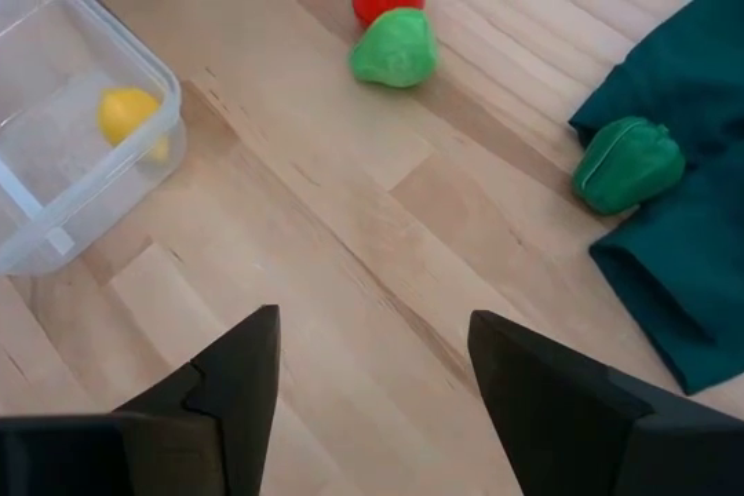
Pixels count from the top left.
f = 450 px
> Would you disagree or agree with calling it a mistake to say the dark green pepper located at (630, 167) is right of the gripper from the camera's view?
disagree
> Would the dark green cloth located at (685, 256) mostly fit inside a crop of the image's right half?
yes
